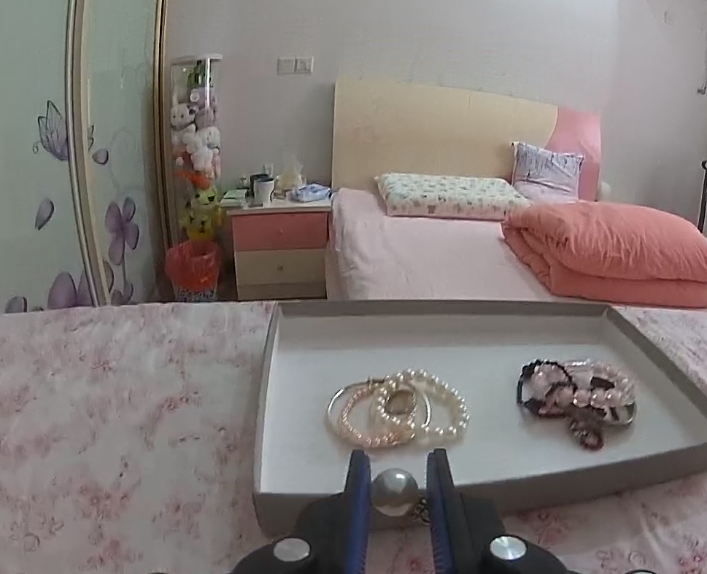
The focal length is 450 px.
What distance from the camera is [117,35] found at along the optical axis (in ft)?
4.626

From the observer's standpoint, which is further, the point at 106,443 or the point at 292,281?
the point at 292,281

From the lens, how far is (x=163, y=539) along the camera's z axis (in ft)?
0.637

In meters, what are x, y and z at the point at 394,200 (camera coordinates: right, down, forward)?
(0.165, -0.361, 1.847)

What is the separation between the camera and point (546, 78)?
212.4cm

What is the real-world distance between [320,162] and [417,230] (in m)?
0.804

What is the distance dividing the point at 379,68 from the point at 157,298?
157.2 centimetres

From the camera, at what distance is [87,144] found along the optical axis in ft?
4.293

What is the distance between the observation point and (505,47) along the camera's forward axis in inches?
80.63

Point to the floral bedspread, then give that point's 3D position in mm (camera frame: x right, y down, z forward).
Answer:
[36,499], at (-203, 120, 204)

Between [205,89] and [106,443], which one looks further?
[205,89]

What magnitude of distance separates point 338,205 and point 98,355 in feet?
5.573

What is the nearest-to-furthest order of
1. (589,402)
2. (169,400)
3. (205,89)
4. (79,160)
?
(589,402)
(169,400)
(79,160)
(205,89)

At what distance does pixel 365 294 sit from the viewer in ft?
3.928

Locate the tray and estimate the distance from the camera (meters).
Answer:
(554, 490), 0.205 meters

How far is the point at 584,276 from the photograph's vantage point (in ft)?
3.897

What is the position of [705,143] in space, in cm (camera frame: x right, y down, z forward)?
(237.3, -112.5, 229.3)

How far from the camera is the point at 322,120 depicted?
215.3 cm

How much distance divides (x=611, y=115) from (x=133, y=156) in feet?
8.328
